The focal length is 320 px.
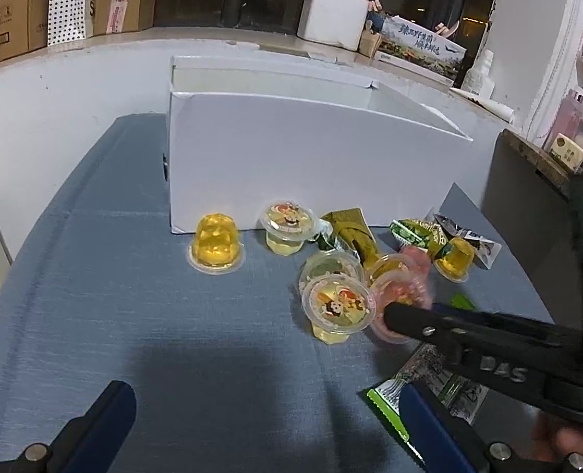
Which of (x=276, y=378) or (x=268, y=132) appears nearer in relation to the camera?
(x=276, y=378)

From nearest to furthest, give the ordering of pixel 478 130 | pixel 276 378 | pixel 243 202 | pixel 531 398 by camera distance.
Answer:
pixel 531 398 → pixel 276 378 → pixel 243 202 → pixel 478 130

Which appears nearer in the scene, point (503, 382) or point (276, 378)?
point (503, 382)

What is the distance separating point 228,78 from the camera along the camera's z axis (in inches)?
14.57

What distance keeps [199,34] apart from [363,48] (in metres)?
0.477

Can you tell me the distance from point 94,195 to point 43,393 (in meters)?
0.209

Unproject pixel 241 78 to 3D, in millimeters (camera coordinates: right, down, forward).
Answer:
(-60, -206, 375)

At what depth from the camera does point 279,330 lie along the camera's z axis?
0.208 metres

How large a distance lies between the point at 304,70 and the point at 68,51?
41.4cm

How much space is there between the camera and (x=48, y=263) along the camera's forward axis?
0.205 metres

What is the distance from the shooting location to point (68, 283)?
7.67 inches

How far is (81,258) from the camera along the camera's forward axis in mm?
217

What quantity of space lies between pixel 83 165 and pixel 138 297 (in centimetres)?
23.6

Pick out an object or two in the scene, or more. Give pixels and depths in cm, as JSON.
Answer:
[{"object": "white box", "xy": [307, 164], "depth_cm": 25.3}]

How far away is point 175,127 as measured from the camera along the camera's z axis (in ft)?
0.650

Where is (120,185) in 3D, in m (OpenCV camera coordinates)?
(-0.176, -0.059, 0.300)

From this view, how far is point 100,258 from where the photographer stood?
0.220 meters

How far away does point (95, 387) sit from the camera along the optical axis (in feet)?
0.476
